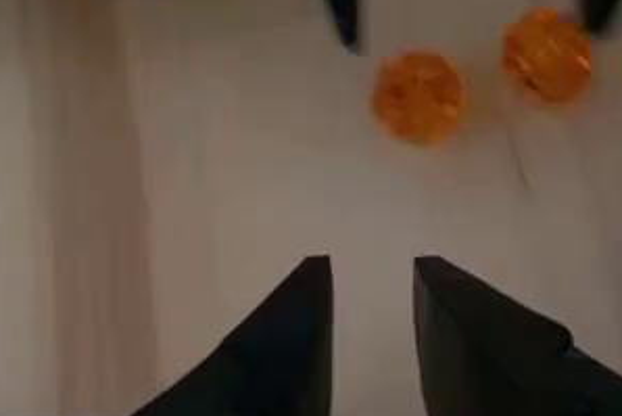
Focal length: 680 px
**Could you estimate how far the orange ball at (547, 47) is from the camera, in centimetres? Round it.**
16

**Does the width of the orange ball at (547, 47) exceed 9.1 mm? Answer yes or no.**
yes

